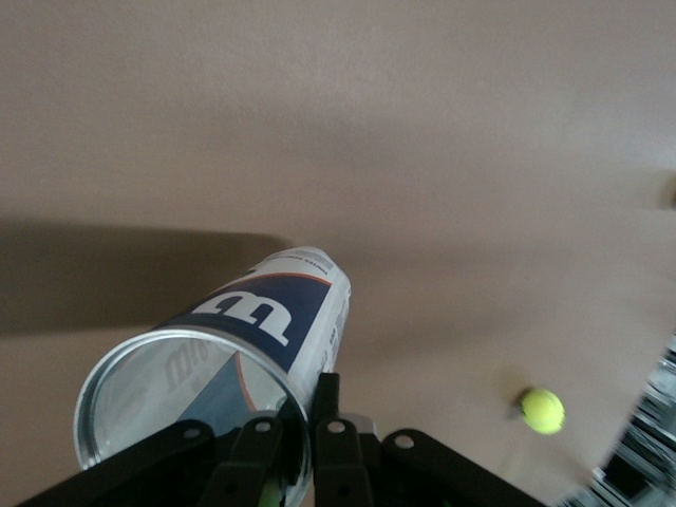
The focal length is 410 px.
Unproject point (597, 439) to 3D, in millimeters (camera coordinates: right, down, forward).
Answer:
(680, 484, 1078)

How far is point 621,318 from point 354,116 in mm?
776

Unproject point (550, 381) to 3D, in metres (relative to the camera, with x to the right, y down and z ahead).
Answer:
(0.386, 0.228, 0.750)

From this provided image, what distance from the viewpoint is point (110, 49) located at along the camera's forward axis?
228 mm

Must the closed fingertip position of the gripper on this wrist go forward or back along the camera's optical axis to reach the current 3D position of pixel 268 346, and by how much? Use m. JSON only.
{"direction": "back", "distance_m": 0.032}

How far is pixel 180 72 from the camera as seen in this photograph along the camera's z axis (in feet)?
0.82

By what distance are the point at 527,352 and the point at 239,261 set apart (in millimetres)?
524

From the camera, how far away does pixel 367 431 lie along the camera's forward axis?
0.424ft

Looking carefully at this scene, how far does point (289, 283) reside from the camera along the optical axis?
7.53 inches

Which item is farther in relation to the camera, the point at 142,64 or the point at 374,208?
the point at 374,208

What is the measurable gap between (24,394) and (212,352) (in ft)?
0.59

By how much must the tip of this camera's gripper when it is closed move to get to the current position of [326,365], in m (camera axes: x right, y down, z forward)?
(0.004, -0.018, 0.003)

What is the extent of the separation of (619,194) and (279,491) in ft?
2.23

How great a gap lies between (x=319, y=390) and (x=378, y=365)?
1.082 ft

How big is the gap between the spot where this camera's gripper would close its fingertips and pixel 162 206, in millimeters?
184

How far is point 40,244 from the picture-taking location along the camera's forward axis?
0.25 meters

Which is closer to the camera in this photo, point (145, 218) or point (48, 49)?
point (48, 49)

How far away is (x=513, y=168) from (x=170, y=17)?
1.198 feet

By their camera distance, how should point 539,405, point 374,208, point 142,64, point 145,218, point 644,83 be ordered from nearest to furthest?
point 142,64 < point 145,218 < point 374,208 < point 644,83 < point 539,405

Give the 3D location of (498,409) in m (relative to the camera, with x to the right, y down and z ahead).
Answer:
(0.261, 0.252, 0.677)

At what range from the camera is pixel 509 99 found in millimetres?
407

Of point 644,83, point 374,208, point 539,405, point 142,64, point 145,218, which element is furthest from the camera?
point 539,405

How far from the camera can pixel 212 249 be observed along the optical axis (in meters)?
0.31

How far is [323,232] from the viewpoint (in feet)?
1.16

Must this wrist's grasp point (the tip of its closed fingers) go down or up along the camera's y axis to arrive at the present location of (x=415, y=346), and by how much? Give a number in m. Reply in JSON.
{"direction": "down", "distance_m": 0.044}

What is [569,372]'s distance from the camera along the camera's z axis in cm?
78.2

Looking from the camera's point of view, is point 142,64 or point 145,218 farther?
point 145,218
